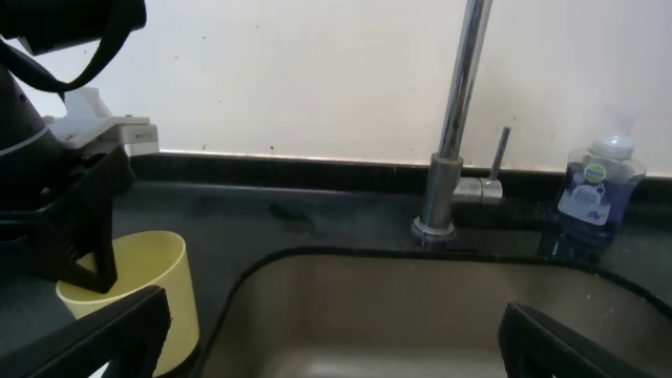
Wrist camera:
> Where in the image can you see the blue soap bottle?
(595, 189)
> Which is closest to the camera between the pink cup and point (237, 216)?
no pink cup visible
> Is it point (585, 156) or the faucet that's farther from the camera?
point (585, 156)
